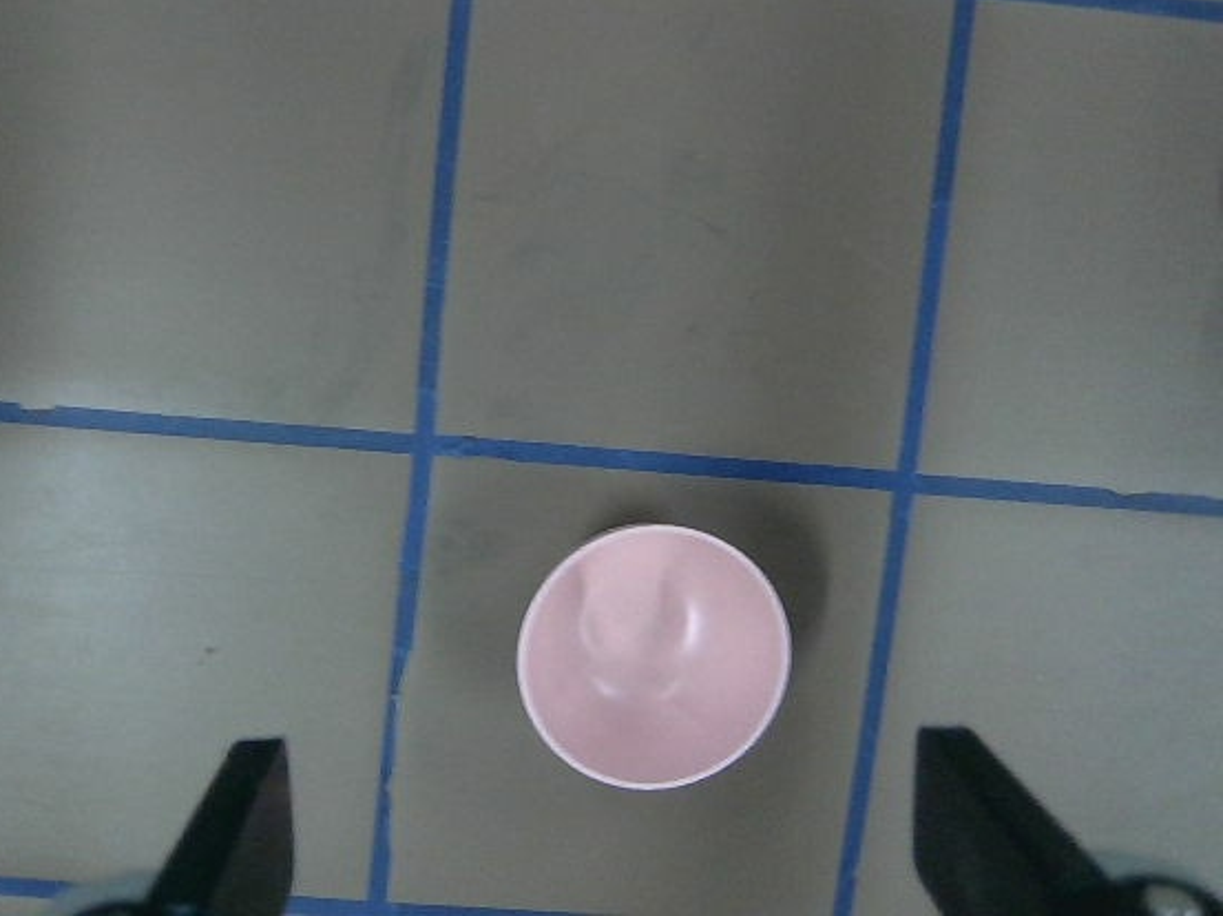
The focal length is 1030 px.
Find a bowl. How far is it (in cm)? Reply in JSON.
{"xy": [655, 633], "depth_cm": 50.2}
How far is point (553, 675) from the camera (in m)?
0.482
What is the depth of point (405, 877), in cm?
51.4
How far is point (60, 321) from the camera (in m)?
0.479
